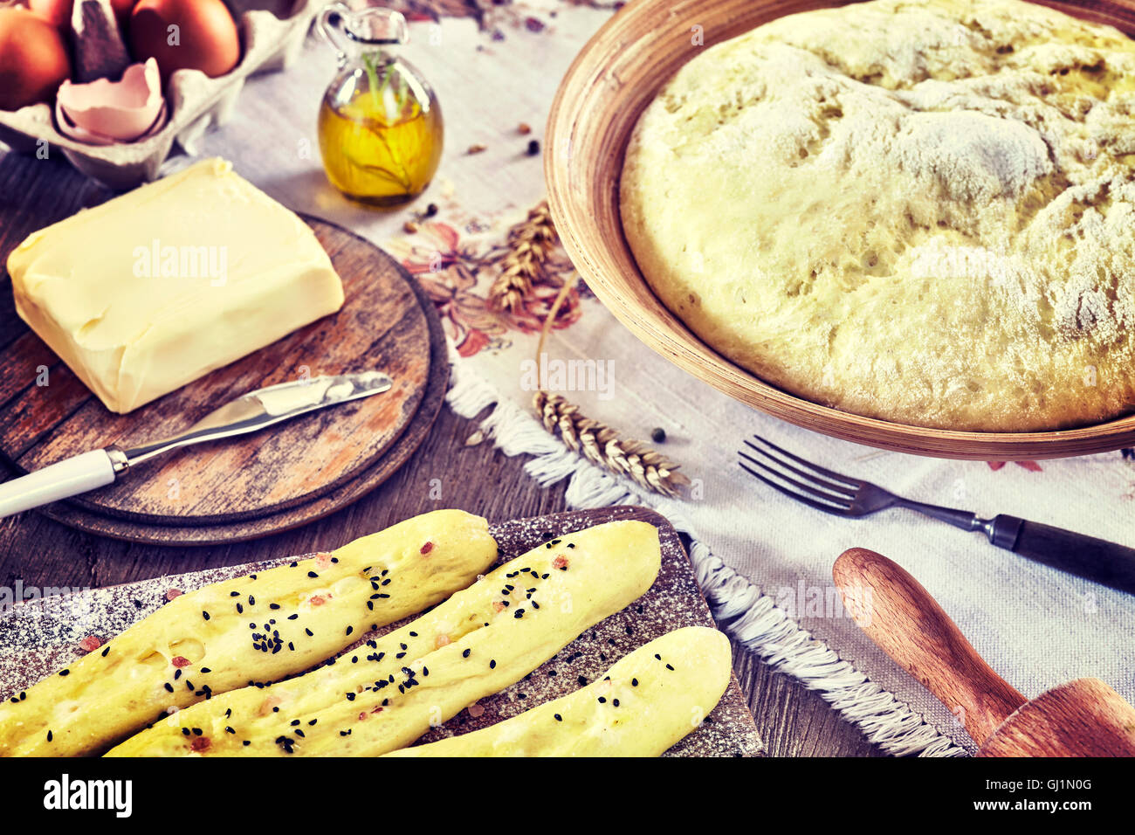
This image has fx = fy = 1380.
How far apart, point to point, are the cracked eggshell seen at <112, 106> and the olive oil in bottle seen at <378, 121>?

~10.8 cm

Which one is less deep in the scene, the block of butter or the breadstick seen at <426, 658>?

The breadstick

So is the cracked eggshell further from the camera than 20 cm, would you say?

Yep

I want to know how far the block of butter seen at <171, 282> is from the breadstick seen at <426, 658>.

~18.0 cm

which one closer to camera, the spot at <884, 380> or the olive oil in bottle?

The spot at <884, 380>

